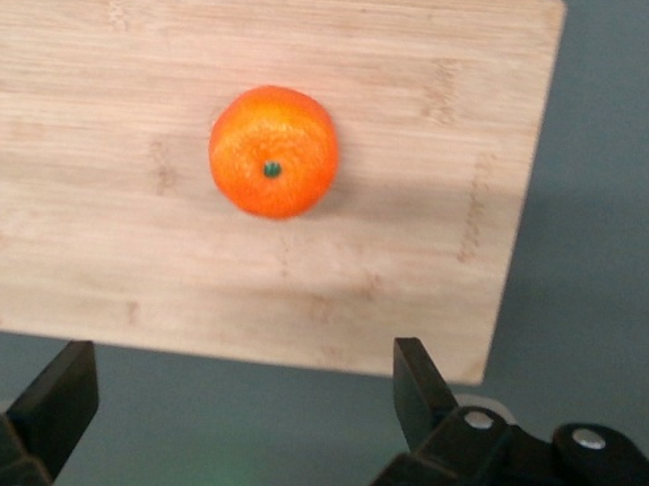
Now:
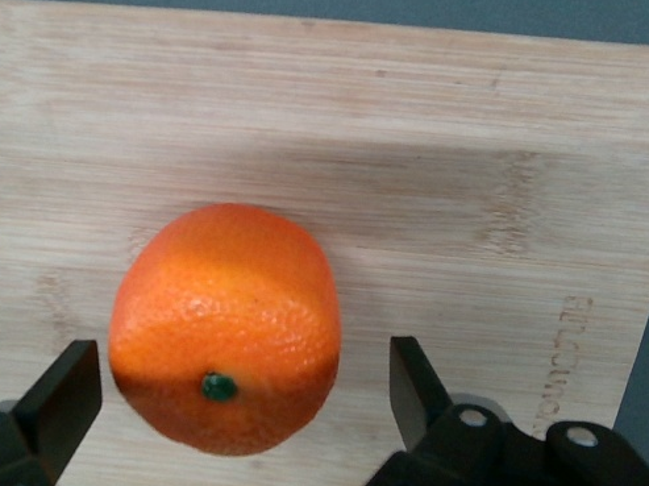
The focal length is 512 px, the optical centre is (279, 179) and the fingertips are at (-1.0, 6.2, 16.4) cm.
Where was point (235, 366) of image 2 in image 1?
[282, 158]
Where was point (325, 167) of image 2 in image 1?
[330, 68]
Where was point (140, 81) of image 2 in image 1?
[222, 15]
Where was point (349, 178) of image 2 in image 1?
[345, 75]
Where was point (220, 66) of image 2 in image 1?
[270, 6]
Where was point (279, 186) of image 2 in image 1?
[303, 80]
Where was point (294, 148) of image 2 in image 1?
[312, 56]
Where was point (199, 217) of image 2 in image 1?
[257, 93]
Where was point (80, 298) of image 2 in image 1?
[177, 155]
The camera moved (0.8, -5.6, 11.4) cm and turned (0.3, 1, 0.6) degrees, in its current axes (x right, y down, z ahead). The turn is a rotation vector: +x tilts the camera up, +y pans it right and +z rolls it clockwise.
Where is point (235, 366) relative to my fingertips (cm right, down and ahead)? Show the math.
Match in image 1: (282, 158)
Lens distortion: small
Corrected for the turn = (282, 158) rotated by (-0.3, -1, -0.6) degrees = (273, 161)
Disparity in y = 161 − 366 = -205 px
Pixels from centre = 161 − 179 = -18 px
Depth = (focal length × move down − pixels from centre × move ahead) / disparity = (512 × (-5.6) − (-18) × 11.4) / (-205) = (-2867.2 − (-205.2)) / (-205) = -2662 / (-205) = 13.0 cm
Right of the camera = (x − centre x) × depth / focal length = (235 − 279) × 13.0 / 512 = -1.1 cm
Down from the camera = (y − centre y) × depth / focal length = (366 − 179) × 13.0 / 512 = 4.7 cm
From the fingertips = (right, down, depth) − fingertips = (-1.1, 4.7, 13.0) − (-1.0, 6.2, 16.4) = (-0.1, -1.5, -3.4) cm
Is that point where the fingertips would close? maybe
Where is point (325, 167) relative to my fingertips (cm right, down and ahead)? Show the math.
Match in image 1: (330, 68)
Lens distortion: small
Corrected for the turn = (330, 68) rotated by (-0.3, -1, -0.6) degrees = (320, 70)
Disparity in y = 70 − 167 = -97 px
Pixels from centre = 70 − 179 = -109 px
Depth = (focal length × move down − pixels from centre × move ahead) / disparity = (512 × (-5.6) − (-109) × 11.4) / (-97) = (-2867.2 − (-1242.6)) / (-97) = -1624.6 / (-97) = 16.7 cm
Right of the camera = (x − centre x) × depth / focal length = (325 − 279) × 16.7 / 512 = 1.5 cm
Down from the camera = (y − centre y) × depth / focal length = (167 − 179) × 16.7 / 512 = -0.4 cm
From the fingertips = (right, down, depth) − fingertips = (1.5, -0.4, 16.7) − (-1.0, 6.2, 16.4) = (2.5, -6.6, 0.3) cm
Is that point where the fingertips would close? no
